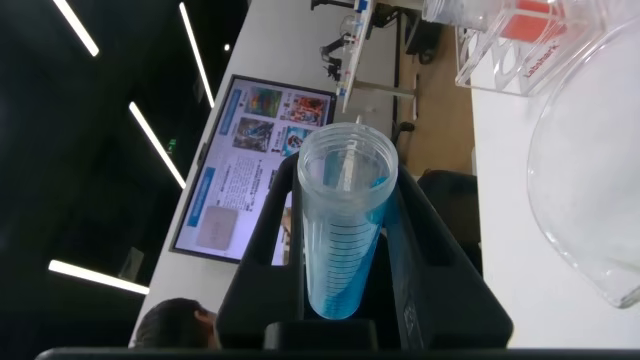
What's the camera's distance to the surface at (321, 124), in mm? 3371 millimetres
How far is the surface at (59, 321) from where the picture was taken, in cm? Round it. 363 centimetres
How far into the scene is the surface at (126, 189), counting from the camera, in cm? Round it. 424 centimetres
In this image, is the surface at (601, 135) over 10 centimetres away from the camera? Yes
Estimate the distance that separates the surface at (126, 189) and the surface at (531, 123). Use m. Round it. 4.78 metres
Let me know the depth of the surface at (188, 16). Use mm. 4930 millimetres
